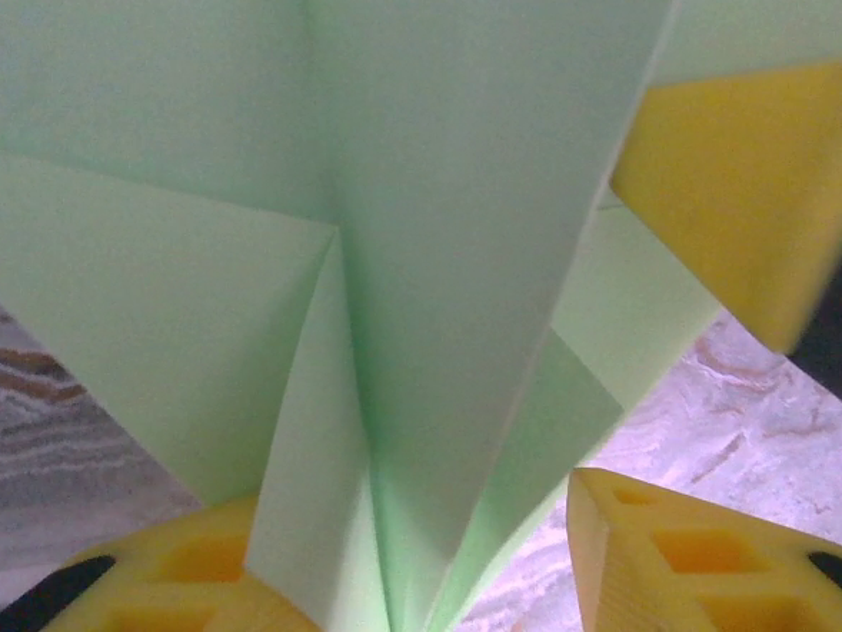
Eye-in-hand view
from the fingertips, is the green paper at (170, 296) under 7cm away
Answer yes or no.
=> yes
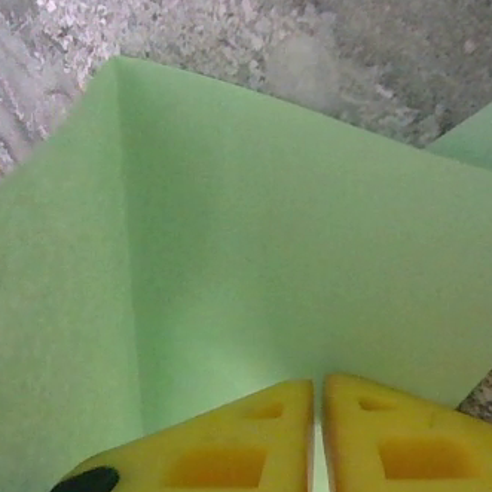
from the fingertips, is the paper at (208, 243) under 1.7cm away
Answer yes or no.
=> no
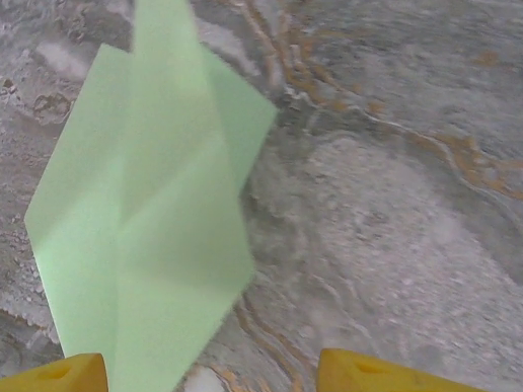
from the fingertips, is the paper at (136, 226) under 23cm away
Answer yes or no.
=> yes
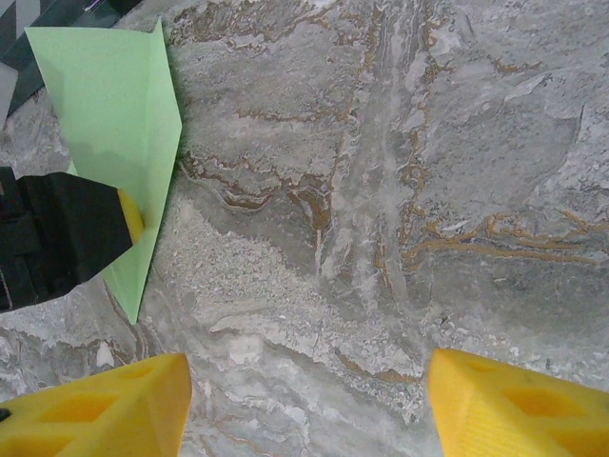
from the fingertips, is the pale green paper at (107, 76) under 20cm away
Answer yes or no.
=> no
